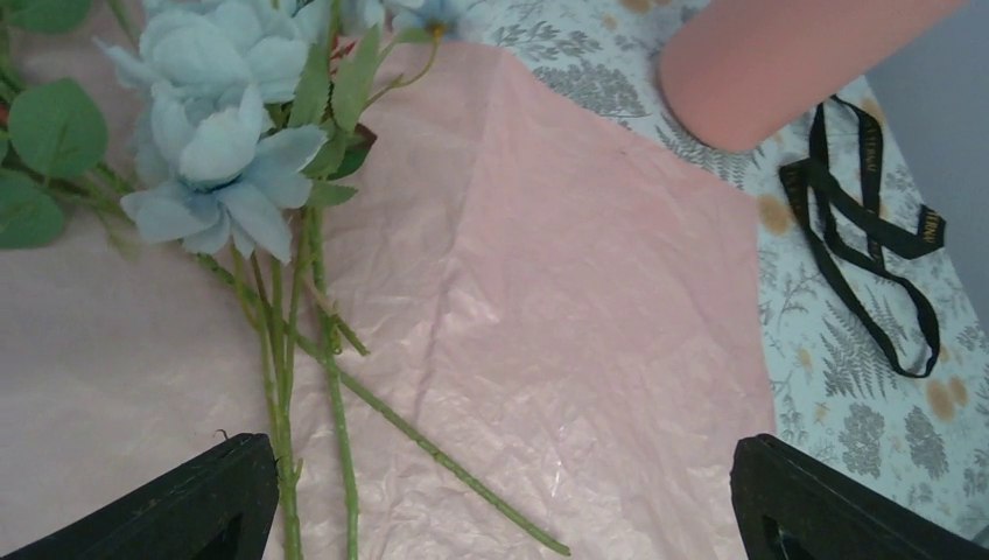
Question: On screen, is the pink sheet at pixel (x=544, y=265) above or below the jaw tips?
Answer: Above.

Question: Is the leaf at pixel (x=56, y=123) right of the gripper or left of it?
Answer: Left.

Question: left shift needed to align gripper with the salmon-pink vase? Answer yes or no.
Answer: No.

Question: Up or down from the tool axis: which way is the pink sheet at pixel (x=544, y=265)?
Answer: Down.

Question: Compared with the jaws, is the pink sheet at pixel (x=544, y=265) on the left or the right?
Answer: Right.

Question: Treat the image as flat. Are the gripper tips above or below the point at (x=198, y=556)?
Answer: Above.

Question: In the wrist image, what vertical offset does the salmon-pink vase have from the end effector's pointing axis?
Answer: Up by 2.6 inches.

